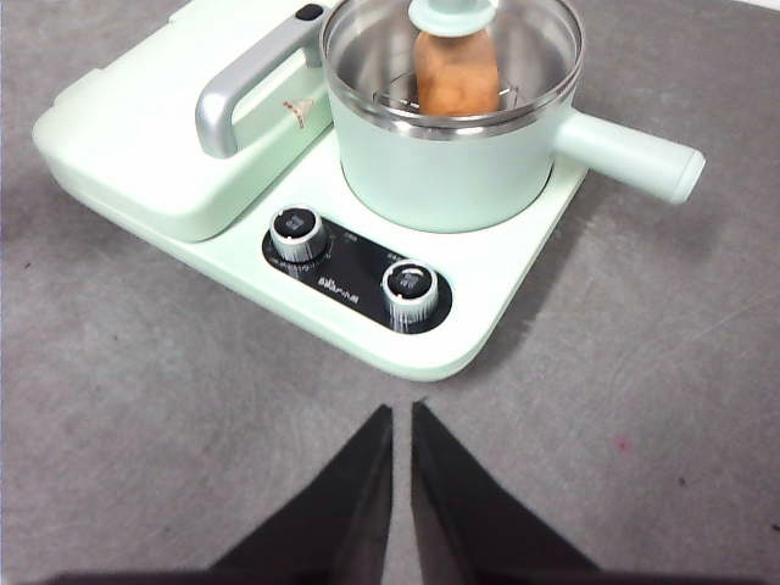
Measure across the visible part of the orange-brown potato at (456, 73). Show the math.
Real size ≈ 4.9 cm
Edge pixels: (417, 75), (498, 72)
Size in pixels = √((498 - 417)² + (75 - 72)²) = 81 px
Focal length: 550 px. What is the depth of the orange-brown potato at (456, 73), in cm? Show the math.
Distance = focal length × real size / size in pixels = 550 × 4.9 / 81 = 33.3 cm
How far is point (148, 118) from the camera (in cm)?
38.8
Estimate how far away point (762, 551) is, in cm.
30.5
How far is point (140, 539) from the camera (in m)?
0.320
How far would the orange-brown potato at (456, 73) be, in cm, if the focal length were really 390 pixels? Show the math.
Distance = focal length × real size / size in pixels = 390 × 4.9 / 81 = 23.6 cm
